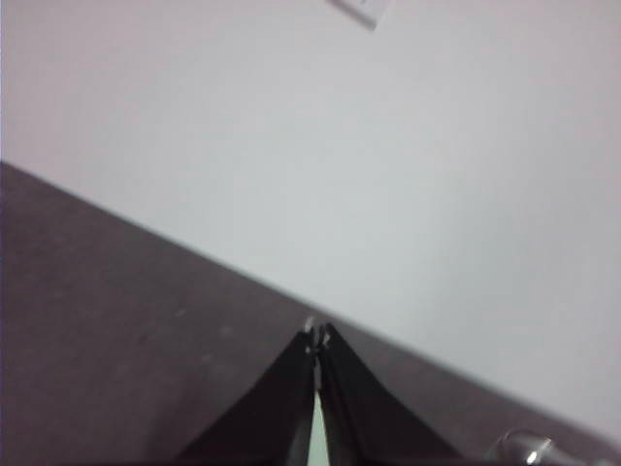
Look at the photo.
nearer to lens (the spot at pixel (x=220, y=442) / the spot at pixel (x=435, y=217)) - The spot at pixel (x=220, y=442)
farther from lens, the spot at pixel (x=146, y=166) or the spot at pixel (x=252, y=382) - The spot at pixel (x=146, y=166)
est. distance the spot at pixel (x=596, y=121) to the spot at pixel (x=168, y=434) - 31 inches
